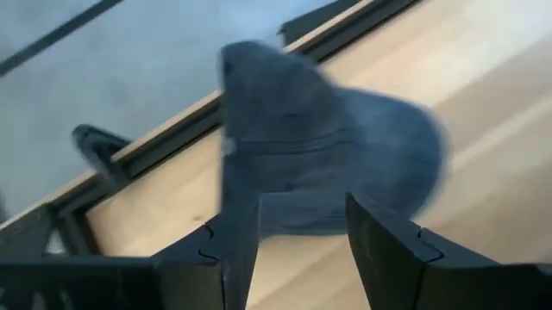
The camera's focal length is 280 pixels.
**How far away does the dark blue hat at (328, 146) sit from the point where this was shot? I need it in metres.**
0.216 metres.

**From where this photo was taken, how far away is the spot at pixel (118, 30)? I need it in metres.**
1.346 metres.

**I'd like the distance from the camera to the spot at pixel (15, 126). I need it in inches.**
51.5 inches.

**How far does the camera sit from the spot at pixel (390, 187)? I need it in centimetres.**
22.2 centimetres.

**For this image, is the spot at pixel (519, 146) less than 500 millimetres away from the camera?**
Yep.

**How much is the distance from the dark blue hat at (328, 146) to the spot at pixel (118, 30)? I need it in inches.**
60.0 inches.

